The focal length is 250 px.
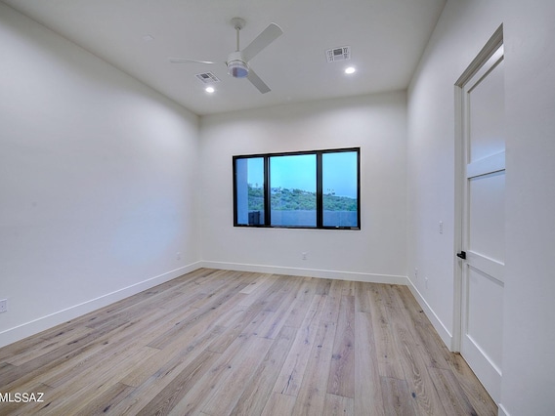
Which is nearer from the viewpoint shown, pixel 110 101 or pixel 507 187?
pixel 507 187

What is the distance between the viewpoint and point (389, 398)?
1621 millimetres

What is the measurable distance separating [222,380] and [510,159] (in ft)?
7.40

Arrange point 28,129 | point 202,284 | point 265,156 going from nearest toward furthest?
point 28,129 → point 202,284 → point 265,156

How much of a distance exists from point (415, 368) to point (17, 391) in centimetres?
284

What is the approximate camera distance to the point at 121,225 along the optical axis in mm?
3315

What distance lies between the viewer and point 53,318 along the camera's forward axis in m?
2.54

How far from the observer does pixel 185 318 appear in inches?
109

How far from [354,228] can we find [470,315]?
2.27 meters

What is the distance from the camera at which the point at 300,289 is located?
147 inches

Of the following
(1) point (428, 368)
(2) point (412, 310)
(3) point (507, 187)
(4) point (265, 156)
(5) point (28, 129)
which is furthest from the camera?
(4) point (265, 156)

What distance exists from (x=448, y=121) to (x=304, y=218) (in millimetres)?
2651

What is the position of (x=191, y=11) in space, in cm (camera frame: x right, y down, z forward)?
(-80, -181, 227)

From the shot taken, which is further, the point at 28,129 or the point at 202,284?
the point at 202,284

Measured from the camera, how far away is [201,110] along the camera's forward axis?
15.5ft

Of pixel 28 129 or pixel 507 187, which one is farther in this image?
pixel 28 129

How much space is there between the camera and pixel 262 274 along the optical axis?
14.7ft

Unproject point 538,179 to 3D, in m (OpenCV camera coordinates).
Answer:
(1.17, -0.13, 1.14)

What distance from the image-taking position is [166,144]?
162 inches

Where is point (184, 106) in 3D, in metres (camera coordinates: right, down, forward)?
(-1.71, -1.85, 4.52)

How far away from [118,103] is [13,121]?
1222 mm

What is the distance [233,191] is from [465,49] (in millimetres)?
3783

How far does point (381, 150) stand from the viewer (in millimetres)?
4034
